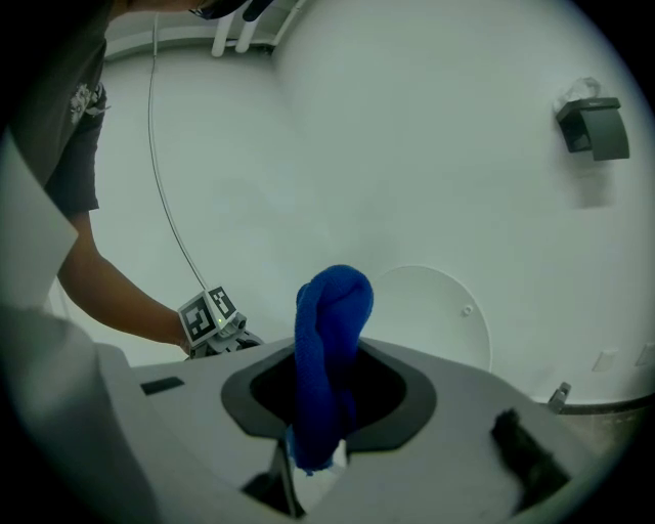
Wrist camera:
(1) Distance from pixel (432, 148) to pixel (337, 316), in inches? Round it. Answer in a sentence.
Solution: The actual distance between pixel (337, 316) and pixel (432, 148) is close to 23 inches.
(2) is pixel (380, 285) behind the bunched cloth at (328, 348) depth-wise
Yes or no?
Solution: Yes
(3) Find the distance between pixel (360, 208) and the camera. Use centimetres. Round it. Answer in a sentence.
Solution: The distance between the lens and pixel (360, 208) is 68 centimetres.
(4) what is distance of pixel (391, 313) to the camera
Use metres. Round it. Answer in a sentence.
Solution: Pixel (391, 313) has a depth from the camera of 0.38 metres.
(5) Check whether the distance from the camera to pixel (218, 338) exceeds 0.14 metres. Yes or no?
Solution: Yes
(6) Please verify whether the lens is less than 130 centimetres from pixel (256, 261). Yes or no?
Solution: Yes
